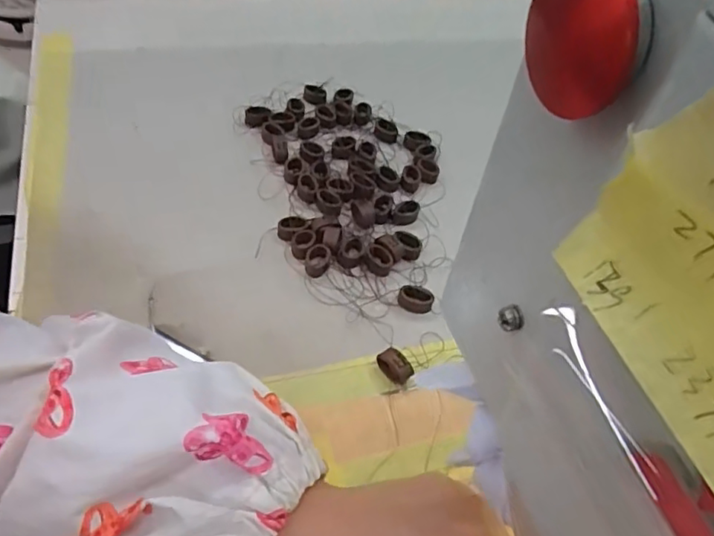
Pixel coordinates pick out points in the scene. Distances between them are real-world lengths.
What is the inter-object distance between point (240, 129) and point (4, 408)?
11.50 inches

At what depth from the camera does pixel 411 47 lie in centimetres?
64.1

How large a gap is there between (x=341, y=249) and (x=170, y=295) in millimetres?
110

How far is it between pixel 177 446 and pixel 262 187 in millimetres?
244

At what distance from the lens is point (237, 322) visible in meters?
0.337

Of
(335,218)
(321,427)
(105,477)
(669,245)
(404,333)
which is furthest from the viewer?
(335,218)

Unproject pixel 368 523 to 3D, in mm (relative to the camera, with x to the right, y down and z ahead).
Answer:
(4, 95, 219)

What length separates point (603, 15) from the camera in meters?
0.104

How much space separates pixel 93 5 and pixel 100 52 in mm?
79

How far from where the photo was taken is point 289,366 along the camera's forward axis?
0.322 meters

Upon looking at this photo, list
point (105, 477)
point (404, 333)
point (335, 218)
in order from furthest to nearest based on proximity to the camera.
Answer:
point (335, 218) → point (404, 333) → point (105, 477)

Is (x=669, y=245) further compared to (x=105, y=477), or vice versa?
(x=105, y=477)

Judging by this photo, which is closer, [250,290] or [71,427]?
[71,427]

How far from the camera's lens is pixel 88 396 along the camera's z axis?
21.5cm

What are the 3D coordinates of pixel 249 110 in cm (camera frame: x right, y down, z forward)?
(-8.6, -12.5, 47.2)

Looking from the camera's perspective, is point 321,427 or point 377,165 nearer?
point 321,427

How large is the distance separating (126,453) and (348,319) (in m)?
0.167

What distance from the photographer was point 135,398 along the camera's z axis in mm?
217

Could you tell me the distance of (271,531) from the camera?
0.214 metres

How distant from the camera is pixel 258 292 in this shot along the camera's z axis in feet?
1.173

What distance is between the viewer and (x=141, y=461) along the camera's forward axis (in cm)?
20.2

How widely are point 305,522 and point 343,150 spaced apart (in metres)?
0.301

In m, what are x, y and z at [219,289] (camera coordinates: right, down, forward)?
(-0.082, 0.013, 0.353)
